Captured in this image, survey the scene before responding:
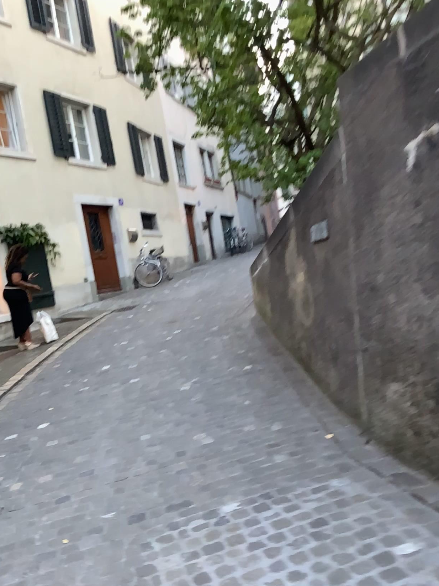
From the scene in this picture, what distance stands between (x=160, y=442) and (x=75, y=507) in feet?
2.84

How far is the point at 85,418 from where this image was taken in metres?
4.88

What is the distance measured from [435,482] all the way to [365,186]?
5.11 feet

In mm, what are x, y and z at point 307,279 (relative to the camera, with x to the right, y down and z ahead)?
(705, -105, 4574)

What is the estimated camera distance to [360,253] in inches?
130

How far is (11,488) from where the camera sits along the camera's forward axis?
372cm

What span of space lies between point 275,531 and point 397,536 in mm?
531

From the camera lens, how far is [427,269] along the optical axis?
2674mm

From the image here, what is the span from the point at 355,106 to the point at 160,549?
2.49 m

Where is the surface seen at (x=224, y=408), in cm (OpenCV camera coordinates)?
(4, 90, 445)

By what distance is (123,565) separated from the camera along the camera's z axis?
252 centimetres

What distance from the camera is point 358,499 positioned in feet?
8.87

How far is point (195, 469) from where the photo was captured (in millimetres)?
3419

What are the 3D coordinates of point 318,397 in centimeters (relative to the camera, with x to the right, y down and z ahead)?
(74, 79, 430)

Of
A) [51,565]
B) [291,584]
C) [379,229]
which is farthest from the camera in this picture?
[379,229]

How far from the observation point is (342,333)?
3.73 meters

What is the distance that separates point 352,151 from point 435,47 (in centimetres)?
84

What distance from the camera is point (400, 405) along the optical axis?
2.96 m

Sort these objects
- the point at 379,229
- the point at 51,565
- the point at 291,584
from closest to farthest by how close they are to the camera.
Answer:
the point at 291,584 < the point at 51,565 < the point at 379,229

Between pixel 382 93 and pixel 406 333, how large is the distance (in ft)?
4.01

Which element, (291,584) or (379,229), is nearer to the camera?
(291,584)
